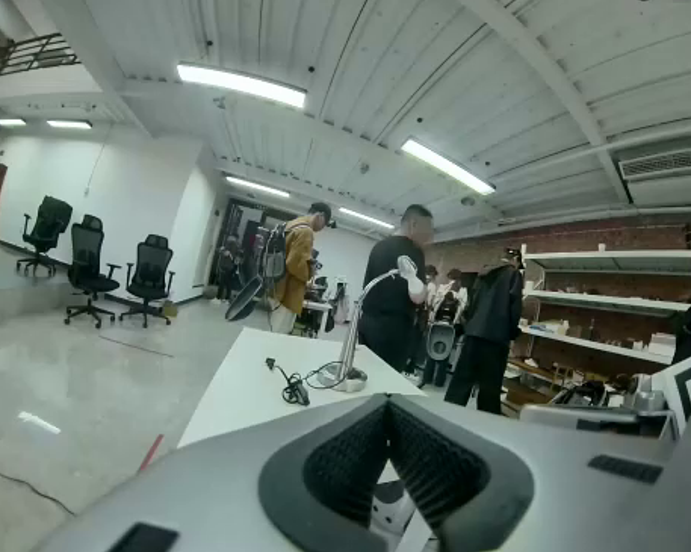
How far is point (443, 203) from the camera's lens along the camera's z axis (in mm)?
3745

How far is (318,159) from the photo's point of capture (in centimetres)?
355.1

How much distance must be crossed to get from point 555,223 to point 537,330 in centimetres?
175.1

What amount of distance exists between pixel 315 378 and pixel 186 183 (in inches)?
161.35

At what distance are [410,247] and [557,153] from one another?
2.288 metres

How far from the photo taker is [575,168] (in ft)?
5.605

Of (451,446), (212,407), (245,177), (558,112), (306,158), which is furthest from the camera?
(245,177)

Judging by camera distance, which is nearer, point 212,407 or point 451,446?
point 451,446

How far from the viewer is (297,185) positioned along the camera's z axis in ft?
14.957

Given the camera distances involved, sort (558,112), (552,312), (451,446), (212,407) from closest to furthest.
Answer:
(451,446) → (212,407) → (558,112) → (552,312)

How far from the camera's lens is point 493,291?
160.6cm

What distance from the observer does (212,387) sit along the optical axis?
47.0cm

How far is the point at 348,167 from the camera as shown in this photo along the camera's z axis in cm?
359.3

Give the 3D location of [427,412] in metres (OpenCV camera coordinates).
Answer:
(0.032, 0.057, 0.080)

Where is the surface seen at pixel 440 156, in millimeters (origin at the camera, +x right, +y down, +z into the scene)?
(931, -1240, 2050)

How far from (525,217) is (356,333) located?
12.509 feet

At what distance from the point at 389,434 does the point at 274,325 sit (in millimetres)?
1873

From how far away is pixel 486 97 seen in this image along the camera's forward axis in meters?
1.524

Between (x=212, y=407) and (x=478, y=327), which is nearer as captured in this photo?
(x=212, y=407)

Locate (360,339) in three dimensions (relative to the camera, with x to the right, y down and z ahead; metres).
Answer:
(0.087, 0.389, 1.354)

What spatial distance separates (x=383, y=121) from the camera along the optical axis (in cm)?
233.7

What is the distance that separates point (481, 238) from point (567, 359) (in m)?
2.604

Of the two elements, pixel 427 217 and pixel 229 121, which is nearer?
pixel 427 217
